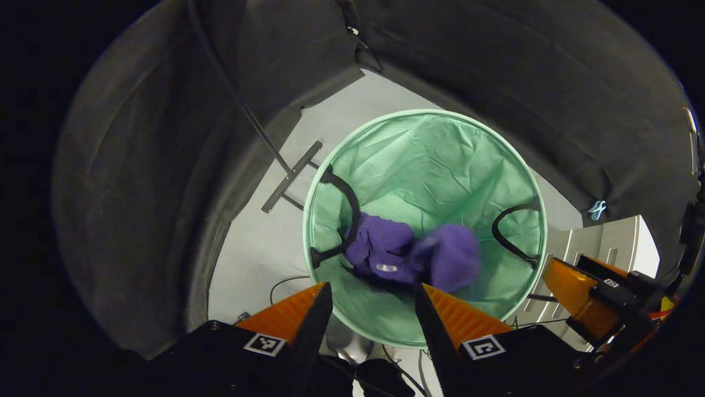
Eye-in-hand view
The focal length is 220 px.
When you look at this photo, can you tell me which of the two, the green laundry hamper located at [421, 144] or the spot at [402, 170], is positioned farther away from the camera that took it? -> the spot at [402, 170]
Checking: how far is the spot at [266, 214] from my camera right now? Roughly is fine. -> about 73 centimeters
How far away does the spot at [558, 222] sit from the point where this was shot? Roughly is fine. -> about 68 centimeters
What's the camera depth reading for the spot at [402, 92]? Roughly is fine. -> about 87 centimeters
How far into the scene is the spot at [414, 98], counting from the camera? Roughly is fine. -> about 86 centimeters
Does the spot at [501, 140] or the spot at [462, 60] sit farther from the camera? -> the spot at [462, 60]
